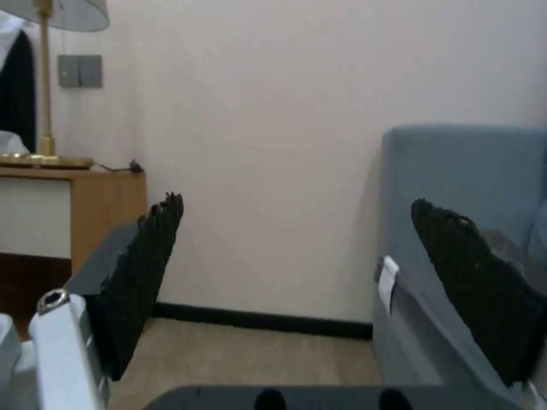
Input: Range to point (260, 355)? Give it in centimeters.
Output: ~92.3 cm.
Input: What's the depth to point (358, 318)? Give it in centimeters.
Output: ~102.4 cm.
Input: What is the depth value of point (133, 73)? Give it in centimeters.
Output: ~105.8 cm.
Input: Which is further into the scene, point (101, 27) or point (70, 141)?
Output: Point (70, 141).
Input: How far is point (178, 356) from me, looking through this camera? Give it in centimeters.
Output: ~89.0 cm.
